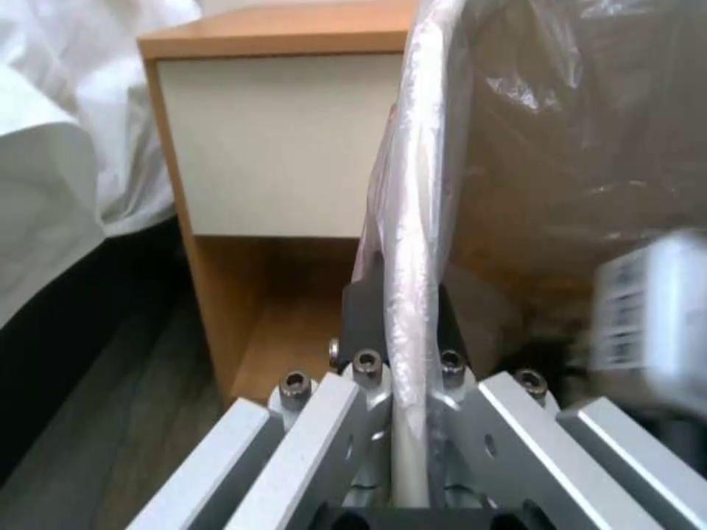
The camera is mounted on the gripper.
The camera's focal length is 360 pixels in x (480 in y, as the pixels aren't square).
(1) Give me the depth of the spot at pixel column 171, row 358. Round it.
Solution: Approximately 0.70 meters.
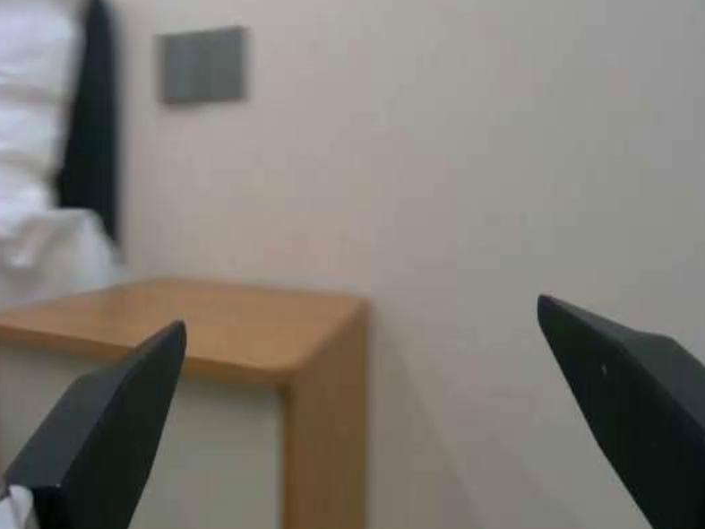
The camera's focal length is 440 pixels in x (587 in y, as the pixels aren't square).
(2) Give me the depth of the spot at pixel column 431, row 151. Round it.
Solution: Approximately 0.65 meters.
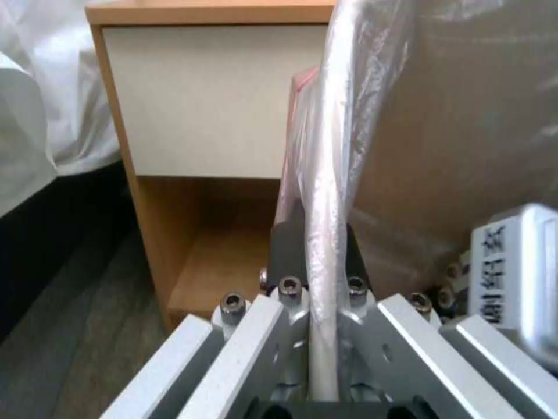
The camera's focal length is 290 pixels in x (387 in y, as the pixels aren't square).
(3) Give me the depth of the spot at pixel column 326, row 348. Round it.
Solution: Approximately 0.09 meters.
